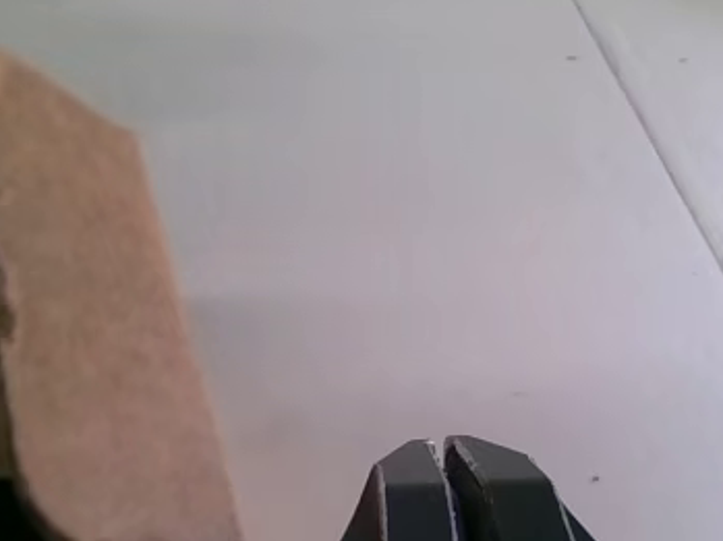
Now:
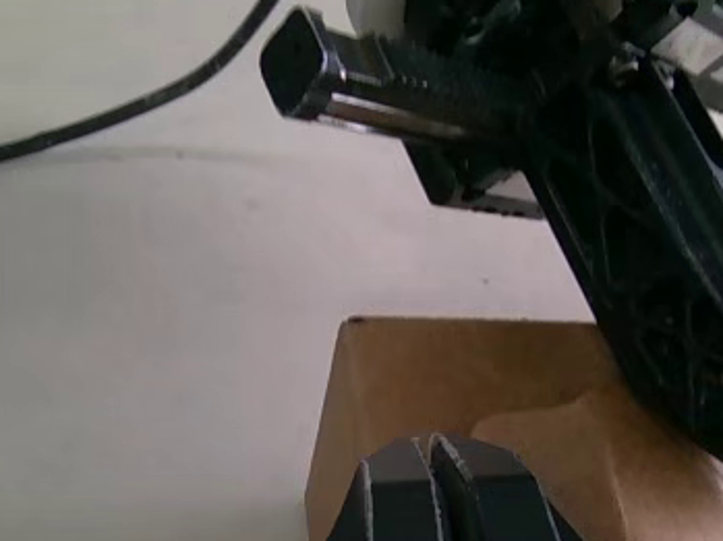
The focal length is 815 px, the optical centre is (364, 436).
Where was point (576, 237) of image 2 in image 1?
moved
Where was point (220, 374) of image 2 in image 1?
out of view
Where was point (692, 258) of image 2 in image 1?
moved
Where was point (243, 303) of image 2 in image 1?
out of view
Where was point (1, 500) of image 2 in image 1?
out of view
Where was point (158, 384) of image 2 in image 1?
out of view
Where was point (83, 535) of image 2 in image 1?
out of view
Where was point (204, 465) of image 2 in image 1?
out of view
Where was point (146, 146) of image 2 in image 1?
out of view
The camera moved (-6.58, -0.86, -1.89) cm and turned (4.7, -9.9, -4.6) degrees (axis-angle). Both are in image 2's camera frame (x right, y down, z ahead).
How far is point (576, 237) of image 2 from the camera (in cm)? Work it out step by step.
In image 1: it moved, so can't triangulate
Depth ≈ 13.4 cm
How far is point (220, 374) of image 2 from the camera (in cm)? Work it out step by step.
In image 1: out of view, so can't triangulate
Depth ≈ 19.8 cm
